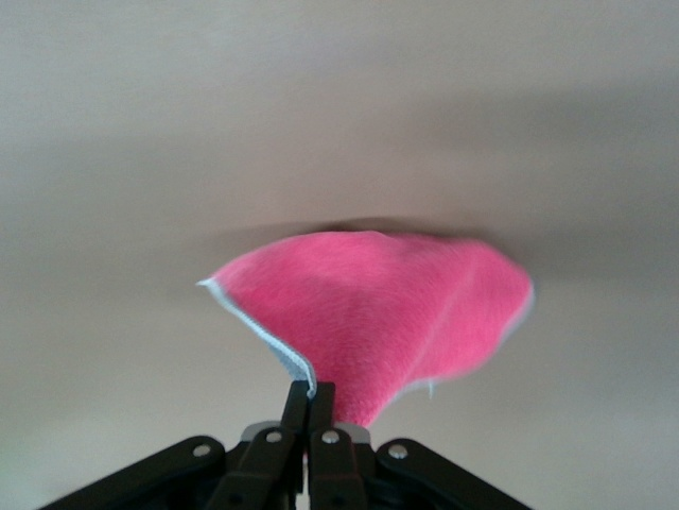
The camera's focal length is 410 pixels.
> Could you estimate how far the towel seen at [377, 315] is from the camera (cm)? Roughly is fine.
20
